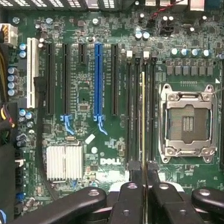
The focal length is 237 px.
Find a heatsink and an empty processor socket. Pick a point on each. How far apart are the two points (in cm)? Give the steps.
Heatsink: pixel (64, 162), depth ≈ 29.9 cm
Empty processor socket: pixel (187, 124), depth ≈ 30.7 cm
Offset across the image ≈ 16.6 cm
Depth offset = 30.7 - 29.9 = 0.8 cm
Straight-line distance = √(offset across the image² + depth offset²) = √(16.6² + 0.8²) = 16.6 cm
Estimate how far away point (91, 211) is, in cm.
9.2
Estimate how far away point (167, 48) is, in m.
0.306
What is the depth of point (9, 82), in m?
0.291
